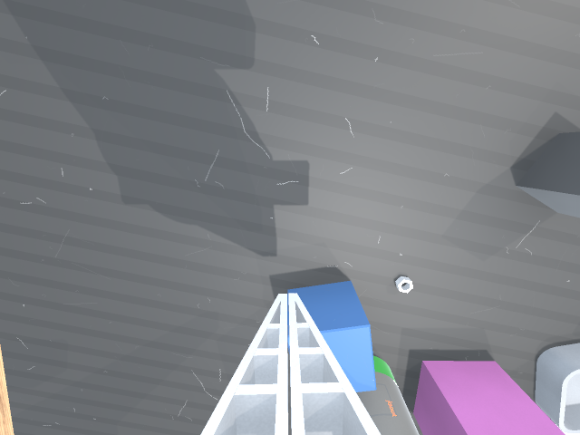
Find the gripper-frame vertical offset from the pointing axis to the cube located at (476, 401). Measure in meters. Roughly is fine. Down 0.08 m.
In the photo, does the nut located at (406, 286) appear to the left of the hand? No.
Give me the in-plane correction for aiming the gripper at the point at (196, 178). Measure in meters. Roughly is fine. Left 0.06 m; up 0.06 m.
